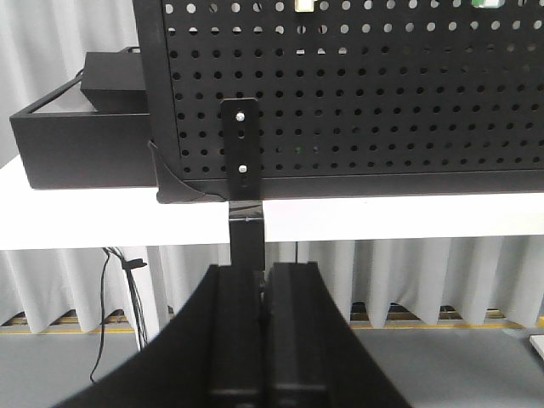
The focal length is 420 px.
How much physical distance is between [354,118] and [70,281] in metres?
1.180

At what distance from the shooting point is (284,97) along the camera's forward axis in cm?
33.4

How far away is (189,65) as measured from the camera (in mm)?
321

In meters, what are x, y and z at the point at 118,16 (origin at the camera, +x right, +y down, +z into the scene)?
(-0.352, -0.418, 1.033)

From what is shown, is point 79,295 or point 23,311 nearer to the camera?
point 79,295

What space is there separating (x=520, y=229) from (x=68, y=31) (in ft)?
3.359

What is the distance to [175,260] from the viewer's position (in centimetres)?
125.0

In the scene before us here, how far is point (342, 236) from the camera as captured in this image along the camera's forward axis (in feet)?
1.181

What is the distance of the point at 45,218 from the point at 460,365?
1271 millimetres

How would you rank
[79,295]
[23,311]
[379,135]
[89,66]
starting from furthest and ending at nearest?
[23,311] → [79,295] → [89,66] → [379,135]

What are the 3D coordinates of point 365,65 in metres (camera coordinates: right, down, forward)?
(0.080, -0.093, 0.323)

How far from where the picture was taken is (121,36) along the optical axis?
1057 millimetres

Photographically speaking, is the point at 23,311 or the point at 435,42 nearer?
the point at 435,42

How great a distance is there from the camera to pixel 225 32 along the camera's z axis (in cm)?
31.1

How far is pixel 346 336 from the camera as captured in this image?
0.271 feet

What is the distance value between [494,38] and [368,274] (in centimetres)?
107.5

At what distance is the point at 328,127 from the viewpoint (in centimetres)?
34.6

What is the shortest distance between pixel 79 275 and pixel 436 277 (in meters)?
1.081

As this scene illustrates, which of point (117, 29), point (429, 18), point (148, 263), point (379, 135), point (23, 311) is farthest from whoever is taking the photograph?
point (23, 311)

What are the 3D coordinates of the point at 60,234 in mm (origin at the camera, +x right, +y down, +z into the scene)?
(-173, 42, 362)

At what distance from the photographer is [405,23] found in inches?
12.20

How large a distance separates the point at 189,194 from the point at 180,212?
0.018m
